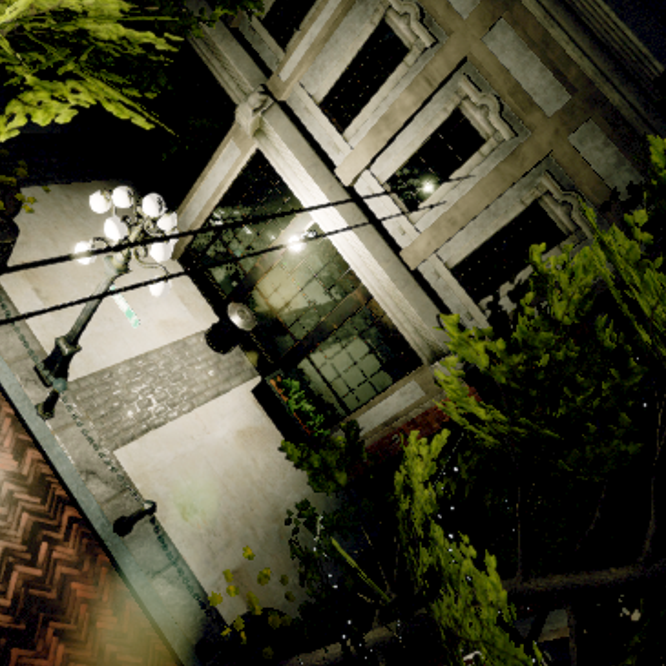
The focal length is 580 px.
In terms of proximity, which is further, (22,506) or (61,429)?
(61,429)

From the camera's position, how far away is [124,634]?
6.92 m

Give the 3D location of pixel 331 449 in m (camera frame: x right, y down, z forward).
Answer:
(-0.04, 1.12, 5.51)

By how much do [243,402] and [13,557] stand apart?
483cm

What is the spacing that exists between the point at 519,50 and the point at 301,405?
599 centimetres

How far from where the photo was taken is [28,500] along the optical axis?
705 cm

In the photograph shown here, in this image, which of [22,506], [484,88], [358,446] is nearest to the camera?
[358,446]

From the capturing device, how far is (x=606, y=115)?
7445mm

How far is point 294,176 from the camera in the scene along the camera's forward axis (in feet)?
31.3

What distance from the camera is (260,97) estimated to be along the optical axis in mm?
9171

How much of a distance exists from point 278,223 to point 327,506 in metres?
5.06

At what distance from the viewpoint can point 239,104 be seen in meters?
9.32

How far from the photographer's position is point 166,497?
8316mm

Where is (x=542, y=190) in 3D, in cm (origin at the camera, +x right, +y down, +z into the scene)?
(254, -172, 802)

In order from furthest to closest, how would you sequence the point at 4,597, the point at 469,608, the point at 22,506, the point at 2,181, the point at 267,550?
the point at 2,181, the point at 267,550, the point at 22,506, the point at 4,597, the point at 469,608

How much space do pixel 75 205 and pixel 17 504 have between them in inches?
232

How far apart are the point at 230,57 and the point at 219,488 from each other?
6932mm

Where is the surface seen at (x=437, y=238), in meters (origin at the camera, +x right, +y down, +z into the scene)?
(1.39, -1.29, 8.73)

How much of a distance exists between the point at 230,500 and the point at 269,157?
18.2 feet

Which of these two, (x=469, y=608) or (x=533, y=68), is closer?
(x=469, y=608)

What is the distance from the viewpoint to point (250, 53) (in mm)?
9741

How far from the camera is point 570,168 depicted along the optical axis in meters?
7.78

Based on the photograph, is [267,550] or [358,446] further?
[267,550]
